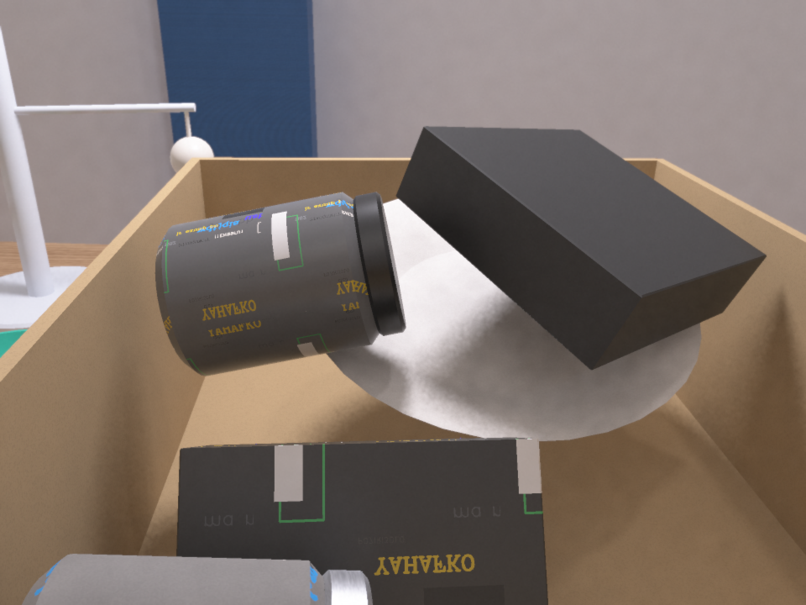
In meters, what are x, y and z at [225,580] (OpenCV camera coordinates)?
(-0.055, 0.086, 0.213)

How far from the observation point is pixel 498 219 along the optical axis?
35.7 centimetres

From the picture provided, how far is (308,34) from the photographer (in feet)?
6.886

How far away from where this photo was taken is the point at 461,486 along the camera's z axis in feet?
0.983

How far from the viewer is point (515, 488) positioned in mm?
301

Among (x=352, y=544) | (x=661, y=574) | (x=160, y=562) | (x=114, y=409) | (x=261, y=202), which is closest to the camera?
(x=160, y=562)

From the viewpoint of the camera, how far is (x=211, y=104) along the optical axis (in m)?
2.186

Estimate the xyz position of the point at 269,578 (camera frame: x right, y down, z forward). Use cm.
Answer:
(-4.2, 8.6, 21.7)

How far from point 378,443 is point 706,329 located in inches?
12.55

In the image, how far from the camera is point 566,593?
1.223 feet

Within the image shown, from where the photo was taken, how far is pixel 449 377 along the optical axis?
1.356 ft

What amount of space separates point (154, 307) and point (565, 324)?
253 mm

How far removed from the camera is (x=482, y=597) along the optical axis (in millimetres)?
292

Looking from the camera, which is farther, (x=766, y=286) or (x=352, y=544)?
(x=766, y=286)

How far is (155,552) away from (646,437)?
0.342 meters

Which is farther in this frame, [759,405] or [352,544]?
[759,405]

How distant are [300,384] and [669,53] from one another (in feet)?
7.573
